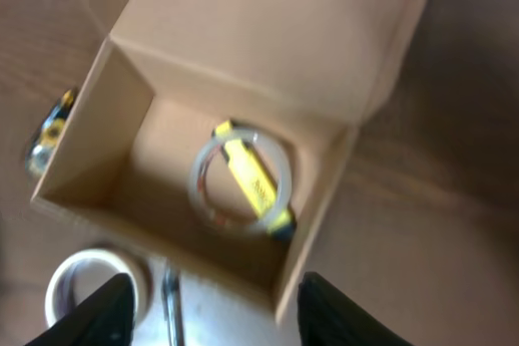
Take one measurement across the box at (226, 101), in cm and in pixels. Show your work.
Actual size ≈ 19.3 cm
Opposite edges: (103, 43), (346, 159)
Size in the image = √((346 - 103)² + (159 - 43)²) = 269 px
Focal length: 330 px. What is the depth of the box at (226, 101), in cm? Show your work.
Distance = focal length × actual size / size in the image = 330 × 19.3 / 269 = 23.7 cm
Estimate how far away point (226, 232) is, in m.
0.30
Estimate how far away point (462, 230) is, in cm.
27.2
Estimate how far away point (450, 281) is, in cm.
26.9
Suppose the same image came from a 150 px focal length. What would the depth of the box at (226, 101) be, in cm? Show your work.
Distance = focal length × actual size / size in the image = 150 × 19.3 / 269 = 10.8 cm
